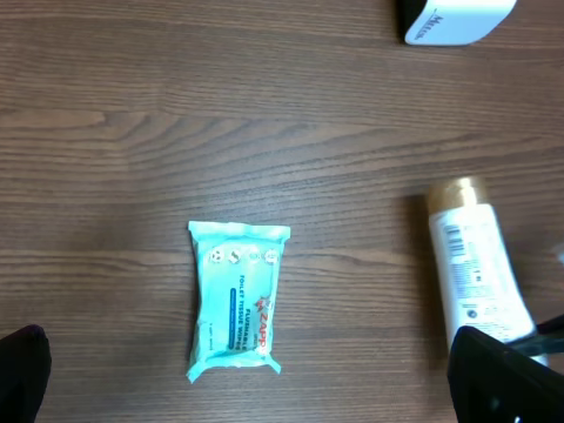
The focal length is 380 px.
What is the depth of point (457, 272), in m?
0.318
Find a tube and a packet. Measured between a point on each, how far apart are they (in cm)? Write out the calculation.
Tube: at (482, 301), depth: about 30.6 cm
Packet: at (236, 247), depth: about 32.0 cm
Difference across the image: about 20.3 cm
Depth difference = 32.0 - 30.6 = 1.4 cm
Straight-line distance = sqrt(difference across the image^2 + depth difference^2) = sqrt(20.3^2 + 1.4^2) = 20.3 cm
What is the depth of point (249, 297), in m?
0.318
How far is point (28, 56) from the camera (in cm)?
33.3
